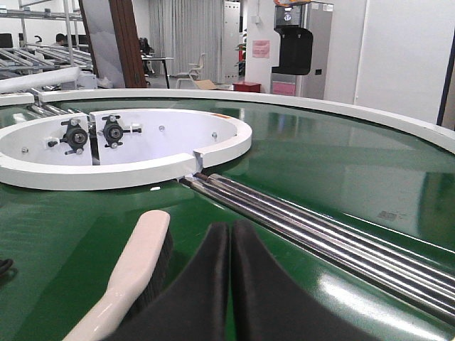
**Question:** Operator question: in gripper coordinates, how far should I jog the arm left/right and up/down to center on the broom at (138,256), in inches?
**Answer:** left by 3 inches, down by 5 inches

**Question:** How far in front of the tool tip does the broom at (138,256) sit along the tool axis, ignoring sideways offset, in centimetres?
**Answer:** 17 centimetres

